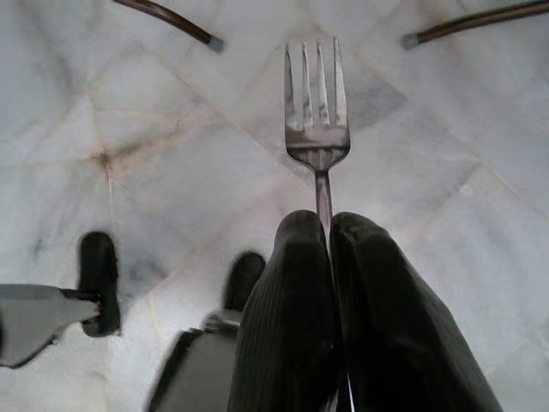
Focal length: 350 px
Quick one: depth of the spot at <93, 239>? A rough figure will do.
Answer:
55 cm
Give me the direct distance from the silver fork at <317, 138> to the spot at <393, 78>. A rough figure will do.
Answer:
61 cm
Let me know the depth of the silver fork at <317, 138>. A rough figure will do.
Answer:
12 cm
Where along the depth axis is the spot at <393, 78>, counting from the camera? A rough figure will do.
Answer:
65 cm
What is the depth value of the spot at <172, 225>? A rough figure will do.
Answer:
66 cm
